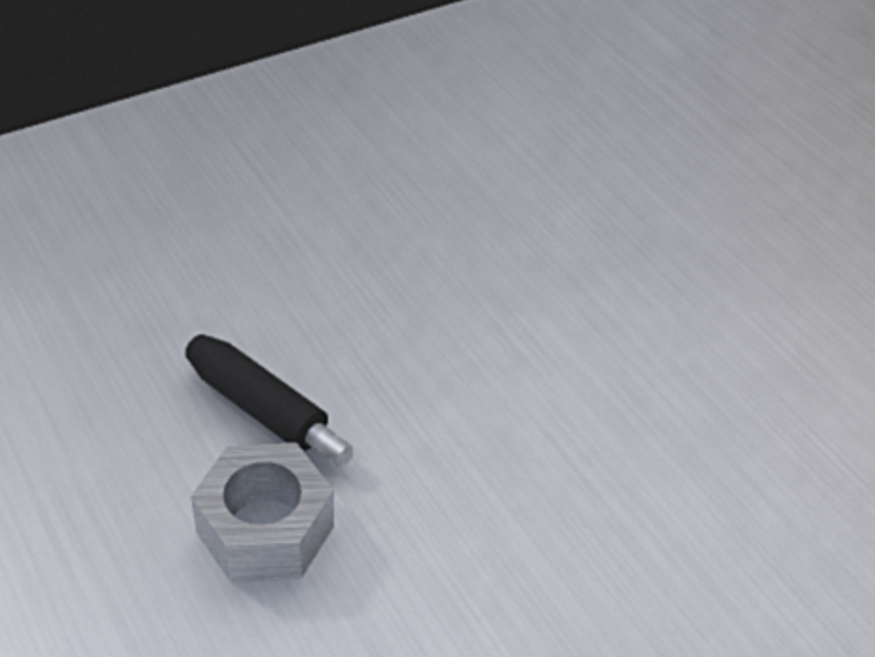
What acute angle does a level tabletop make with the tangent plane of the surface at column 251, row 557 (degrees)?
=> 90 degrees
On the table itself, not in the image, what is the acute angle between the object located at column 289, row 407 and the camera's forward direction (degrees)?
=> 53 degrees
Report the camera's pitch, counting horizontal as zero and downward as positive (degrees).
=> 46 degrees
